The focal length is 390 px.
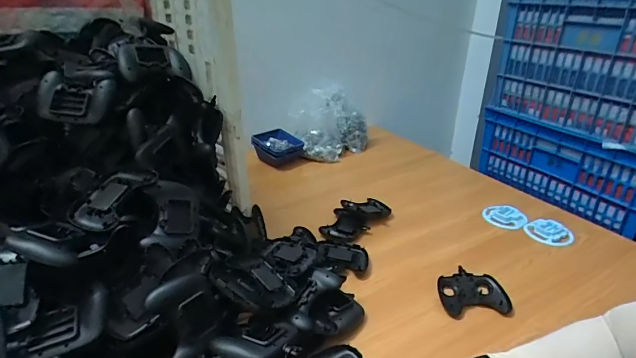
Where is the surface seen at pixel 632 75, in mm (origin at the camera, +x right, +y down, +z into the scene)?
(845, -279, 1038)

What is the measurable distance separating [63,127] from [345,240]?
587 millimetres

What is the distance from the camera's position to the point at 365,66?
4.238 feet

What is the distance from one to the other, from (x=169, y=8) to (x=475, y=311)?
33.43 inches

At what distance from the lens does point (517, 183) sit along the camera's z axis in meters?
1.463

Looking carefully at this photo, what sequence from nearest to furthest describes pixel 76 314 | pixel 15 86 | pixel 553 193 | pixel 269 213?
1. pixel 76 314
2. pixel 15 86
3. pixel 269 213
4. pixel 553 193

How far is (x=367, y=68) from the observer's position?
1.238 m

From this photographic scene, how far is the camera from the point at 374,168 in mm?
1254

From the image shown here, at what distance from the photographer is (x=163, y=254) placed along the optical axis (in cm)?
57.7

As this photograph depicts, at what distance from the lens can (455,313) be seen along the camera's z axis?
696mm

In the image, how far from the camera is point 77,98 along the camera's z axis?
0.631 meters

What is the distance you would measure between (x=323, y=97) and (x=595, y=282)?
84.3 cm

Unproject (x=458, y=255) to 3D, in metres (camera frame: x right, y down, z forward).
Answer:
(0.314, 0.172, 0.864)

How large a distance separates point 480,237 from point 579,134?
0.586 m

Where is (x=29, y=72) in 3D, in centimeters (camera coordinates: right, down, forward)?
(-49.2, -18.2, 65.8)

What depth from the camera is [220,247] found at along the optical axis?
66.7 cm

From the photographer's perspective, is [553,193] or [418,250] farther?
[553,193]

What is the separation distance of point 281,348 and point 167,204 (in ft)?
0.924

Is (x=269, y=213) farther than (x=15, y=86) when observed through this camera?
Yes

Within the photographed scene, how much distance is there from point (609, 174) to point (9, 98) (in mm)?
1525

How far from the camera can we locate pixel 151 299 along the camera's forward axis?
0.511 meters

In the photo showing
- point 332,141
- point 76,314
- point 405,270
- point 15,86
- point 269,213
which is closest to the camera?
point 76,314

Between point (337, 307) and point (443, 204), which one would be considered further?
point (443, 204)
